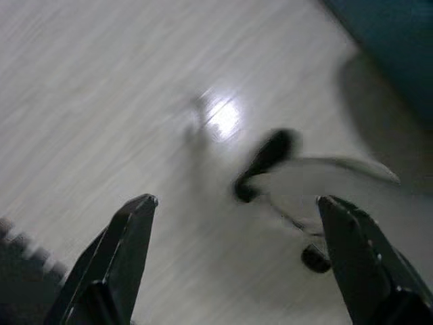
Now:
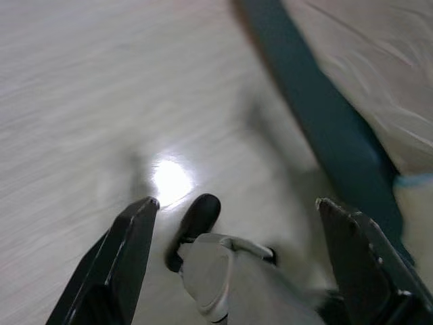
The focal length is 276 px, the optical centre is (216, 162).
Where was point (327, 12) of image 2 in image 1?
out of view
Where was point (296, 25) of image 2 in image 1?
out of view
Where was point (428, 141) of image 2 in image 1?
out of view
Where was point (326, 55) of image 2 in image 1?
out of view
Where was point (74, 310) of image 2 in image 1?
on the gripper
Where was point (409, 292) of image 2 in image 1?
on the gripper
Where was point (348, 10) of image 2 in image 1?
out of view
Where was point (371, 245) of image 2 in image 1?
on the gripper
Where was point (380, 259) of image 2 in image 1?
on the gripper
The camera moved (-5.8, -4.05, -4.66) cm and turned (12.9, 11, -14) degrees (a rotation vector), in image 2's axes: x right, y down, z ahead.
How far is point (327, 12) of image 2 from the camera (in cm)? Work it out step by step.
In image 1: out of view, so can't triangulate
Estimated depth: about 35.9 cm
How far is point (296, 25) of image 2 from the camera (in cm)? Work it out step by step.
In image 1: out of view, so can't triangulate
Estimated depth: about 42.0 cm
